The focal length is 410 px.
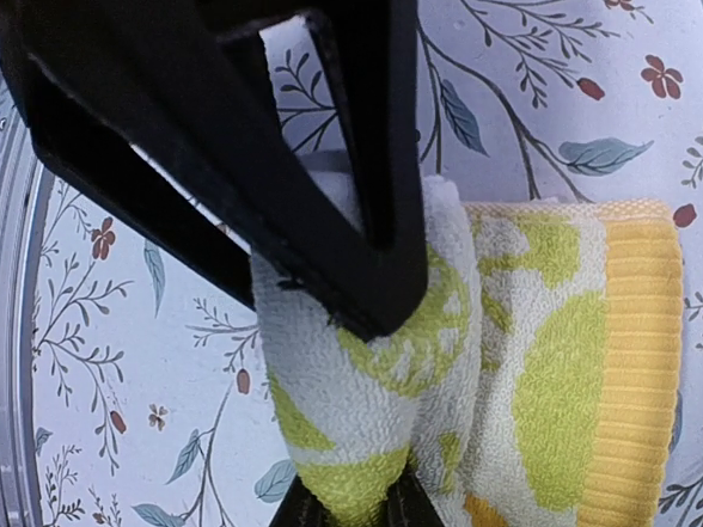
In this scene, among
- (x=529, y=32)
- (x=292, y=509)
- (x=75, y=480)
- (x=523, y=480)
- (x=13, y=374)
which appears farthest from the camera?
(x=13, y=374)

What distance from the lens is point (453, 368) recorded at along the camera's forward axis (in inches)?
3.53

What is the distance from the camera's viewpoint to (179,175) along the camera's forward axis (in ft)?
0.163

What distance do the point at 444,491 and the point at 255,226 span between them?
8.3cm

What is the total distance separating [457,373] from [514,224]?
4.2cm

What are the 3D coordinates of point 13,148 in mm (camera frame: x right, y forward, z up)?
(-228, 202, 78)

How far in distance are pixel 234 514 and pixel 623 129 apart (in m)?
0.184

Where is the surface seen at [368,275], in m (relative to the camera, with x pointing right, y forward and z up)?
(0.003, 0.069, -0.002)

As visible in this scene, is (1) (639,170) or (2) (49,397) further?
(2) (49,397)

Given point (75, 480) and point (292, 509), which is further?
point (75, 480)

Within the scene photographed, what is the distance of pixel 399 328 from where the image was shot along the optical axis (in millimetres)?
76

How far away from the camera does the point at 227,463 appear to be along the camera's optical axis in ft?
0.416

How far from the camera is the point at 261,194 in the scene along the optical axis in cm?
5.2

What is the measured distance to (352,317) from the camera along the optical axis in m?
0.068

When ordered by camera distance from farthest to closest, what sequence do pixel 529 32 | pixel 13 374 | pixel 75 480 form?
1. pixel 13 374
2. pixel 75 480
3. pixel 529 32

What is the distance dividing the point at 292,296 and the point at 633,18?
14.8 cm

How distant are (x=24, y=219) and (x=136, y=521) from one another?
176mm

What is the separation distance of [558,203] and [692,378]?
0.222 ft

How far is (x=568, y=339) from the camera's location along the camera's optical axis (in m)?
0.093

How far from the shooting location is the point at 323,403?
0.070 meters

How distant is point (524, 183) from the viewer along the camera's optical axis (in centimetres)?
11.0

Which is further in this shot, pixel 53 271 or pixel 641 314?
pixel 53 271

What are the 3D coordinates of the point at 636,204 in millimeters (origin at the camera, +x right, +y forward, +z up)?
(78, 92, 16)
